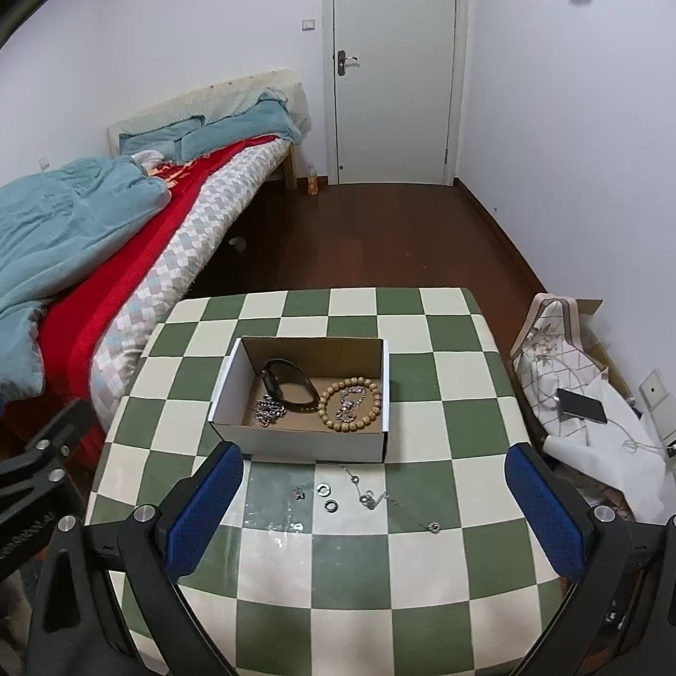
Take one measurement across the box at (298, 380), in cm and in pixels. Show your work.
Actual span ≈ 13.8 cm
Endpoints: (297, 459), (300, 337)
Span in the image = √((300 − 297)² + (459 − 337)²) = 122 px
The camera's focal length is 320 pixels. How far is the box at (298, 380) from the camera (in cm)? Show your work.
Depth = focal length × actual span ÷ span in the image = 320 × 13.8 ÷ 122 = 36.2 cm
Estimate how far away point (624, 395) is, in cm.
67.7
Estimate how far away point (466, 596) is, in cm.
23.3
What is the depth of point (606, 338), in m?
0.800
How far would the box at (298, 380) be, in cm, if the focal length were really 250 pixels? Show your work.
Depth = focal length × actual span ÷ span in the image = 250 × 13.8 ÷ 122 = 28.3 cm
